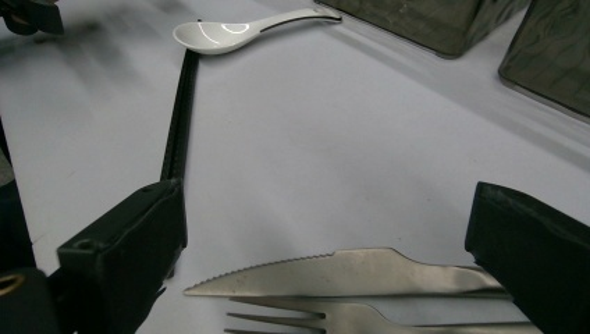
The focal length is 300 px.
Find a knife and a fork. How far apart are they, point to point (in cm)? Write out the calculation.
Knife: at (368, 272), depth ≈ 13.0 cm
Fork: at (338, 317), depth ≈ 12.1 cm
Gap in the image plane ≈ 2.1 cm
Depth gap = 13.0 - 12.1 = 0.9 cm
Distance = sqrt(gap in the image plane^2 + depth gap^2) = sqrt(2.1^2 + 0.9^2) = 2.3 cm
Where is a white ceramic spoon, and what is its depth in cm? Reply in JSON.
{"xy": [209, 38], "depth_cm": 24.5}
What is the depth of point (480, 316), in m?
0.12
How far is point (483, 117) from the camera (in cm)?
17.0
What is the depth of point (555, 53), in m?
0.15
